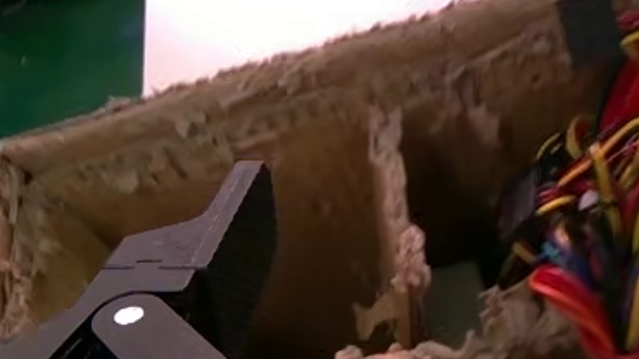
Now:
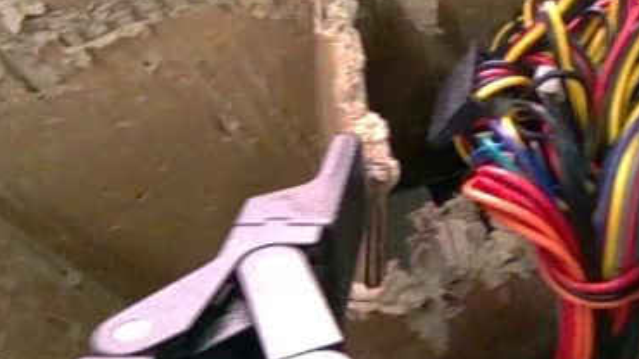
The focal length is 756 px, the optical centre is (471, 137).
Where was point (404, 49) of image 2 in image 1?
[469, 156]
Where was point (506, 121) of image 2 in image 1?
[560, 232]
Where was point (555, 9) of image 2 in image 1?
[599, 151]
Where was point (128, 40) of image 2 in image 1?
[263, 143]
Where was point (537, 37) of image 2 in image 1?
[584, 169]
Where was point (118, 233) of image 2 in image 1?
hidden
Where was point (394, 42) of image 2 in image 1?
[462, 151]
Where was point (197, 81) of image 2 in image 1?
[307, 174]
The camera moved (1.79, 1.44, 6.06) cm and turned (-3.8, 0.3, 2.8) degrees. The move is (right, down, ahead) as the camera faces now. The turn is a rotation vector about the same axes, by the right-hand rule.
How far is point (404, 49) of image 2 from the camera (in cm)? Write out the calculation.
Match in image 1: (469, 156)
Lens distortion: small
Without the rotation = (469, 156) rotated by (3.8, -0.3, -2.8) degrees = (465, 106)
Shift in x = 465 - 404 = 61 px
Pixels from centre = 465 - 471 = -6 px
Depth = (focal length * move right - pixels from centre * move ahead) / shift = (756 * 1.79 - (-6) * 6.06) / 61 = (1353.24 - (-36.36)) / 61 = 1389.6 / 61 = 22.8 cm
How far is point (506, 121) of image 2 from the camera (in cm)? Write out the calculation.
Match in image 1: (560, 232)
Lens distortion: small
Without the rotation = (560, 232) rotated by (3.8, -0.3, -2.8) degrees = (559, 177)
Shift in y = 177 - 121 = 56 px
Pixels from centre = 177 - 137 = 40 px
Depth = (focal length * move down - pixels from centre * move ahead) / shift = (756 * 1.44 - 40 * 6.06) / 56 = (1088.64 - 242.4) / 56 = 846.24 / 56 = 15.1 cm
